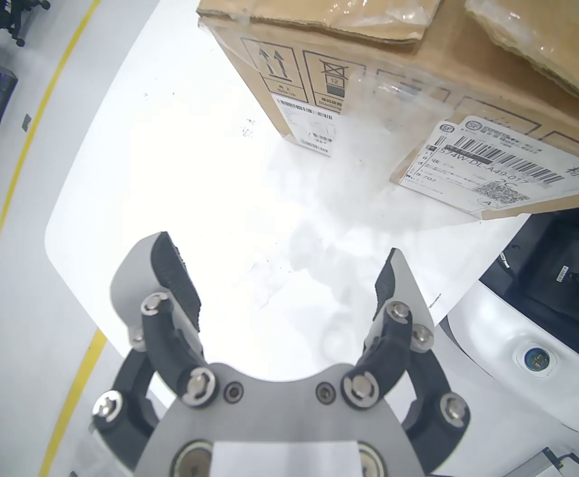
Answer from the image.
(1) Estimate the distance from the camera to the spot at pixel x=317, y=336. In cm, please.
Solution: Approx. 25.7 cm.
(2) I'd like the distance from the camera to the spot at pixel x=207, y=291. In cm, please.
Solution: Approx. 29.7 cm.
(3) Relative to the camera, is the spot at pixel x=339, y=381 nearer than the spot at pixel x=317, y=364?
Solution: Yes.
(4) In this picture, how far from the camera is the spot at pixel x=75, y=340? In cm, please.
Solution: Approx. 125.3 cm.
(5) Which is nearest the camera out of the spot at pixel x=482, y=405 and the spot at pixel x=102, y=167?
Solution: The spot at pixel x=102, y=167.
